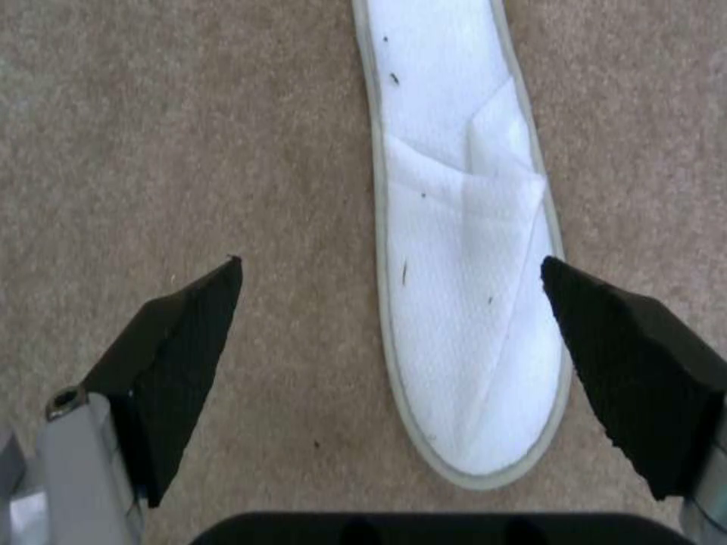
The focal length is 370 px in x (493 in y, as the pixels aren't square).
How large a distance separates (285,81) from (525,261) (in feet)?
0.564

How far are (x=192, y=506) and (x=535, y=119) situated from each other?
0.968 ft

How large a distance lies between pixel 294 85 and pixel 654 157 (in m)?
0.227

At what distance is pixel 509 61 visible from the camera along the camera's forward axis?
0.744 feet

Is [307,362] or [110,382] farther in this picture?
[307,362]

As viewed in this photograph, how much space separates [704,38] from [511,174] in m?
0.137

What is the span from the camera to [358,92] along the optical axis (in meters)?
0.237

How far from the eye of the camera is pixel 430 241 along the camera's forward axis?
0.216 m

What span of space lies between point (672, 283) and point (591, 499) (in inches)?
4.42

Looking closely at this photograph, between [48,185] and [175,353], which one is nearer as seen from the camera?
[175,353]

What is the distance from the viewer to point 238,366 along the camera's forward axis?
0.795 feet

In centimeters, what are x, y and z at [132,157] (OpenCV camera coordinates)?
(-16.0, -5.7, 24.7)

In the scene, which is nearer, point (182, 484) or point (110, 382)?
point (110, 382)

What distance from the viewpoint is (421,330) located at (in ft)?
0.691

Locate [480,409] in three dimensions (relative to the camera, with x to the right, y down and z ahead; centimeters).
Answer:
(6.7, 6.2, 21.4)

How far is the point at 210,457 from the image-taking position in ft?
0.804

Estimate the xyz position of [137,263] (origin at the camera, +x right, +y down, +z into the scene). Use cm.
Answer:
(-15.6, -0.3, 24.8)

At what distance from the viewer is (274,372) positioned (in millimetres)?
241

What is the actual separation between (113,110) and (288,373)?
18.0 centimetres

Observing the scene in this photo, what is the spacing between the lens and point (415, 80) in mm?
227

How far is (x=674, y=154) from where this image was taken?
8.70 inches
